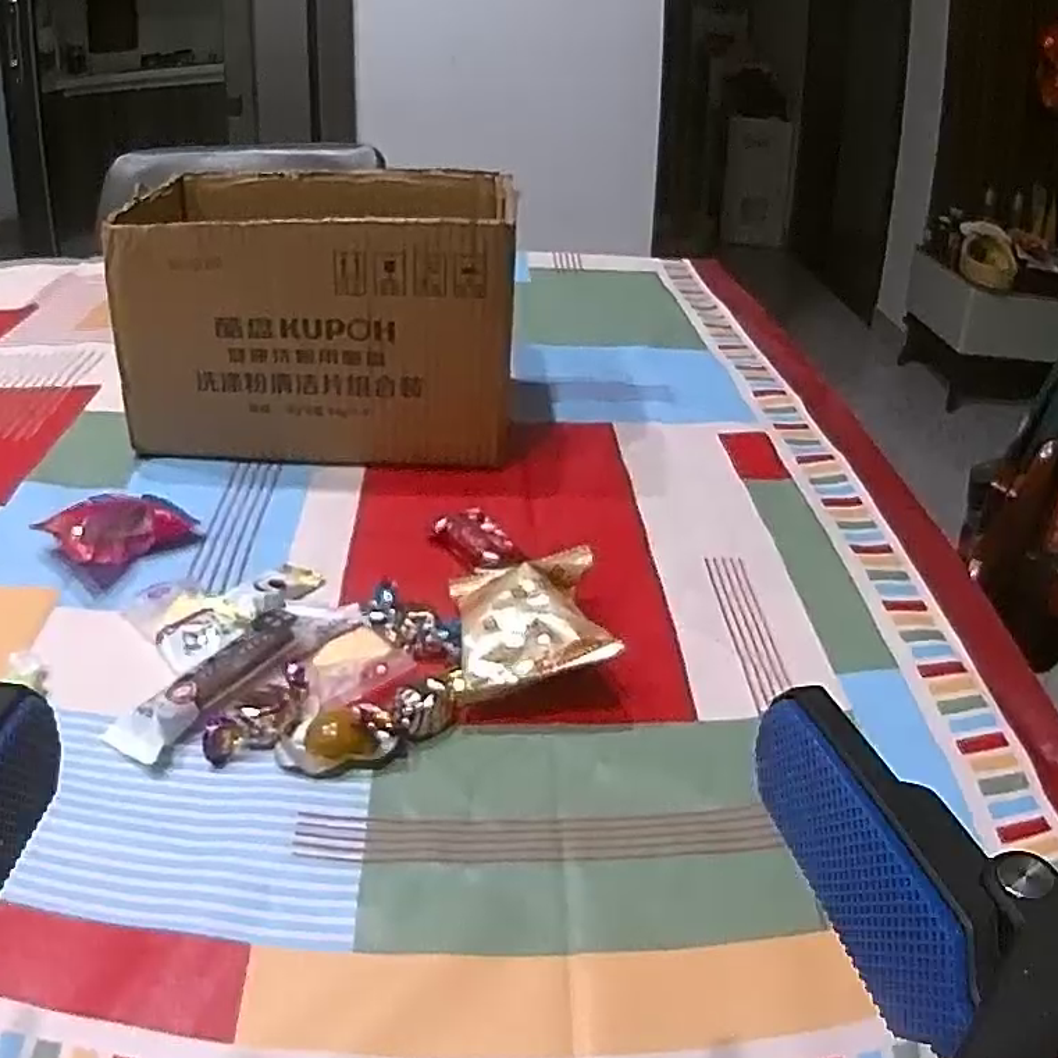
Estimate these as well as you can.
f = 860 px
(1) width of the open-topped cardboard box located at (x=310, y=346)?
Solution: 23.2 centimeters or so.
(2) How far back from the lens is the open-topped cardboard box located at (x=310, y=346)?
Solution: Its depth is about 47.7 centimeters.
